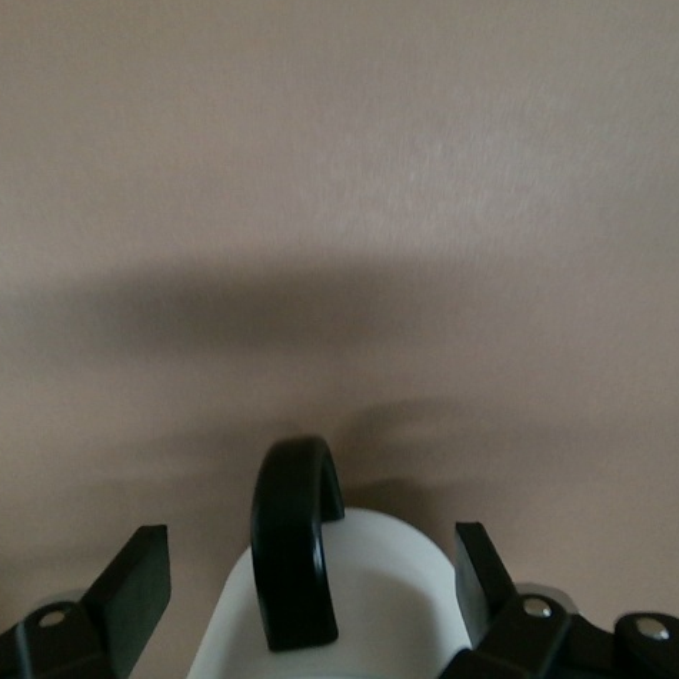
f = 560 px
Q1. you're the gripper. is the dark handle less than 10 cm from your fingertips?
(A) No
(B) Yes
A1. B

